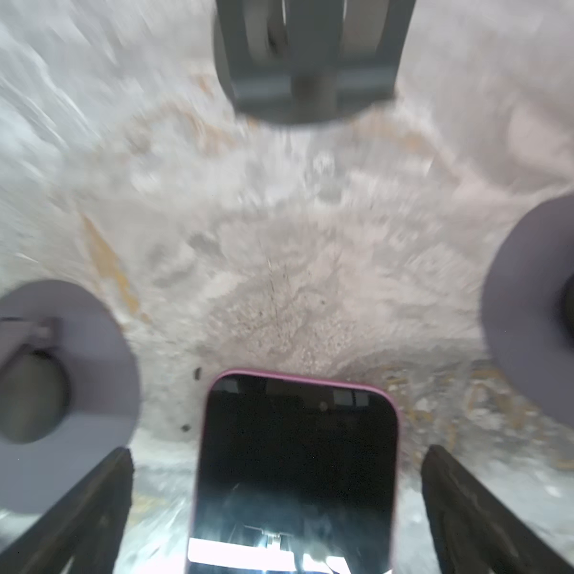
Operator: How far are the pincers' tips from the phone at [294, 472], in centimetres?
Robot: 3
